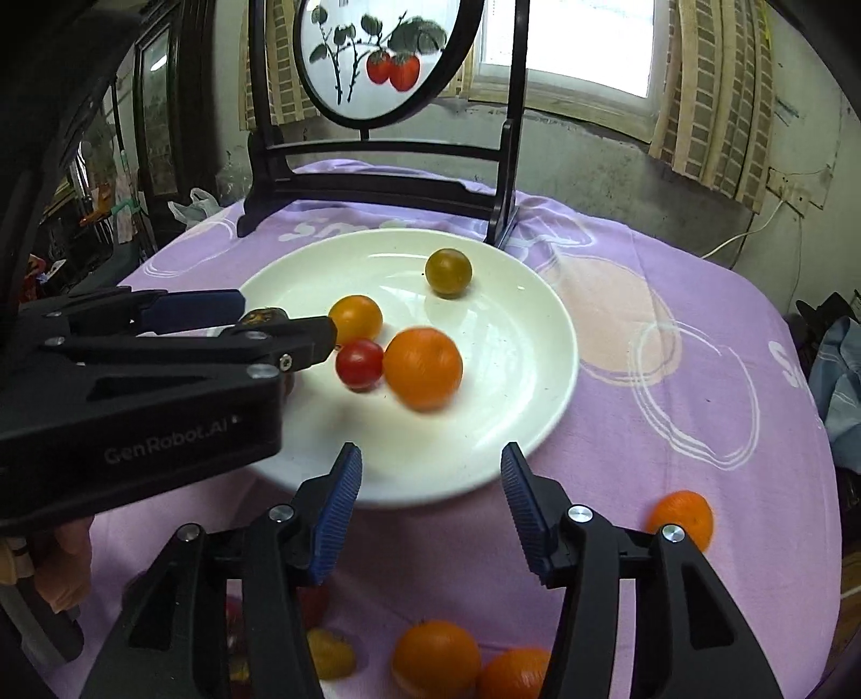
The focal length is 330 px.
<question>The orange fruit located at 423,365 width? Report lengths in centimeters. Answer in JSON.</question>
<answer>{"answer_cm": 4.5}</answer>
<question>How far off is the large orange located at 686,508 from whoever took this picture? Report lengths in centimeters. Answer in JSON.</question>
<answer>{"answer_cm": 12.4}</answer>
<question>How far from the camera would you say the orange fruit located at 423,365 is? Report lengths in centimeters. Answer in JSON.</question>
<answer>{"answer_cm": 17.4}</answer>
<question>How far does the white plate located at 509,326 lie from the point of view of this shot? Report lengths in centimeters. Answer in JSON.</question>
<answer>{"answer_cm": 24.4}</answer>
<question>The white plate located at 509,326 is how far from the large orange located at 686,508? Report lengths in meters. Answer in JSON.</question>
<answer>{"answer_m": 0.176}</answer>
